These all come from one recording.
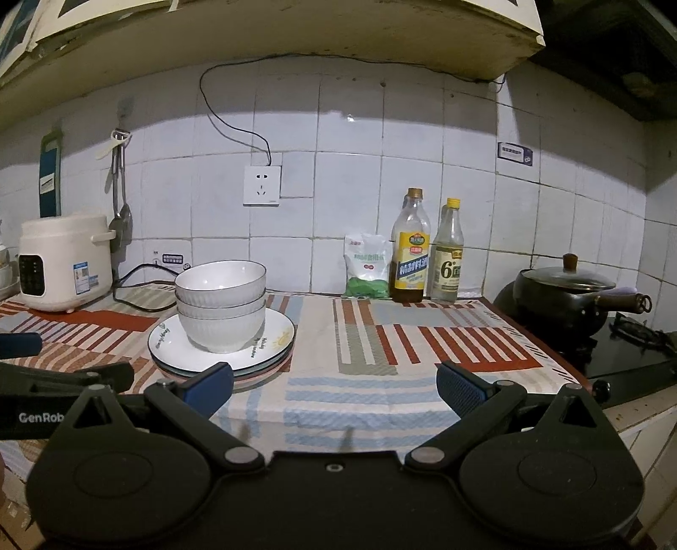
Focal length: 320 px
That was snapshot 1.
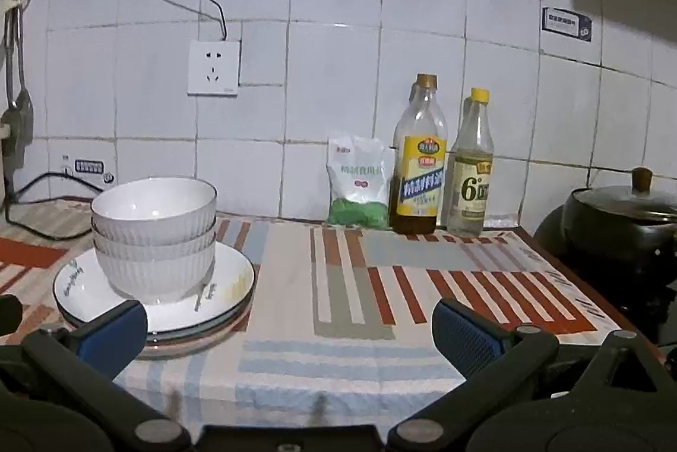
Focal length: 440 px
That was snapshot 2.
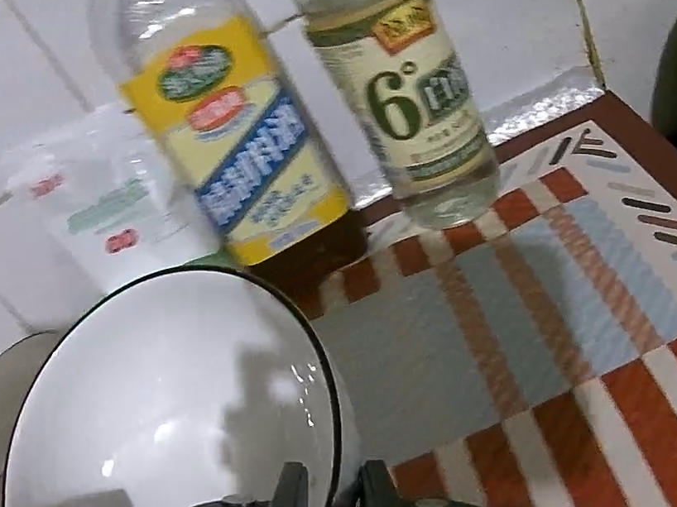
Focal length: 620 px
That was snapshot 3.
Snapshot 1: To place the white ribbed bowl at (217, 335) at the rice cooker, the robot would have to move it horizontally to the left in the image.
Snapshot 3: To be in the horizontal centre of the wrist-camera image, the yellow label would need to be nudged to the right.
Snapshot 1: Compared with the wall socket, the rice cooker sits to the left in the photo.
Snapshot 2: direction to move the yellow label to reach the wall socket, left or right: left
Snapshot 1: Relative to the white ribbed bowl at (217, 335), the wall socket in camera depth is farther.
